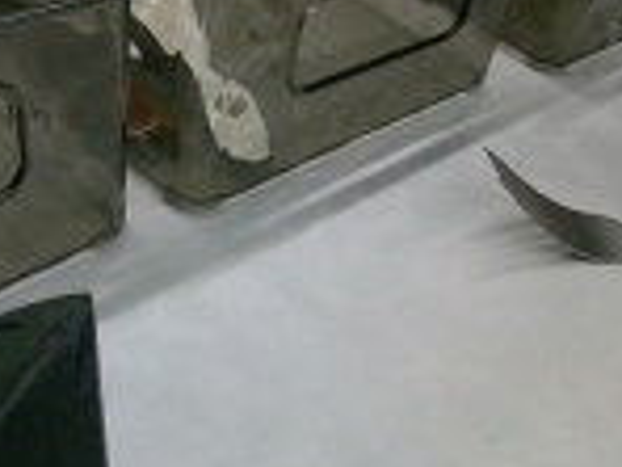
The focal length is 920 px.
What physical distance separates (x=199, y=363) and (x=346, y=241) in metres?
0.07

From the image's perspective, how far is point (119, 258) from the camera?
25.5 cm

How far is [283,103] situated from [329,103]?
22 millimetres

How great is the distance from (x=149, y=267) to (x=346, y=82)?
8.7 cm

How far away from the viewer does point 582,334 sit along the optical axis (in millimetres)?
260

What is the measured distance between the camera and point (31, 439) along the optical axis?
80 mm

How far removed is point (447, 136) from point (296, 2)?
0.10 m

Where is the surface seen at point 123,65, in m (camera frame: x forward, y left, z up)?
(0.225, 0.045, 0.040)

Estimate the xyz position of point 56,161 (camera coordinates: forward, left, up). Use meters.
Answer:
(0.226, 0.062, 0.017)

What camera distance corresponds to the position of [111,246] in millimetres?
258

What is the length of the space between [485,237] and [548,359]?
0.05 meters

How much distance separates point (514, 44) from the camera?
382mm

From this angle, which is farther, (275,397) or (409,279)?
(409,279)

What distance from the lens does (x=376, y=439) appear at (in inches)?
8.67

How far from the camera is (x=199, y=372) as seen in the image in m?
0.23

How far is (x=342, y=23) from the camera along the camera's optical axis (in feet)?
0.98

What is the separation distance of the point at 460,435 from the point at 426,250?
0.07 metres

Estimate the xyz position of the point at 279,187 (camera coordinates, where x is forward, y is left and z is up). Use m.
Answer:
(0.291, 0.010, 0.014)

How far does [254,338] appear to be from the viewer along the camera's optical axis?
0.786 ft
